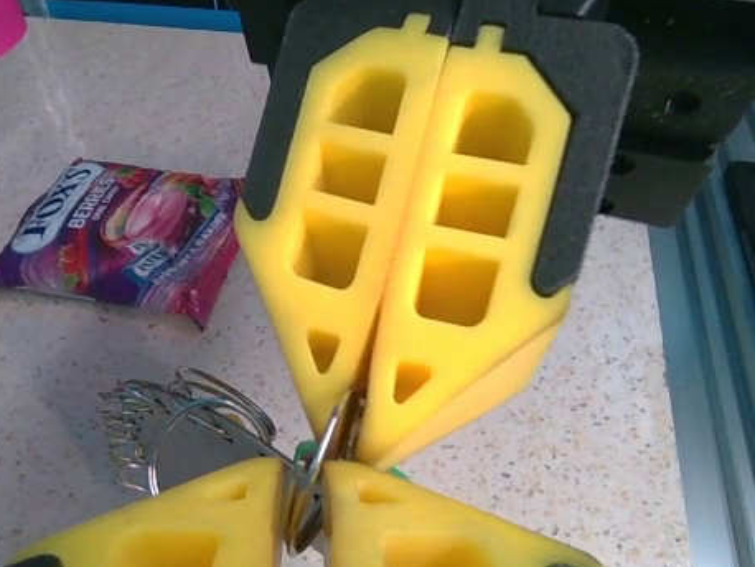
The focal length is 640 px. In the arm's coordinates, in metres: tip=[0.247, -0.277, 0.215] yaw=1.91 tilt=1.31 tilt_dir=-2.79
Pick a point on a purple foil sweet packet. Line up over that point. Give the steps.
Purple foil sweet packet: at (121, 241)
Spot straight below the gripper: (302, 495)
Gap right in the image ~ -0.123 m
Gap up in the image ~ 0.255 m
Image right, in the arm's axes = (cos(yaw), sin(yaw)) = (cos(1.91), sin(1.91)) = (-0.333, 0.943)
Image up, in the arm's axes = (-sin(yaw), cos(yaw)) = (-0.943, -0.333)
Move = gap right * image right + gap up * image up = -0.123 * (-0.333, 0.943) + 0.255 * (-0.943, -0.333) = (-0.200, -0.201) m
New position = tip + move = (0.247, -0.277) + (-0.200, -0.201) = (0.047, -0.478) m
Length of the move = sqrt((-0.200)**2 + (-0.201)**2) = 0.284 m
Already lined up (within 0.02 m)? 0.284 >= 0.02, so no
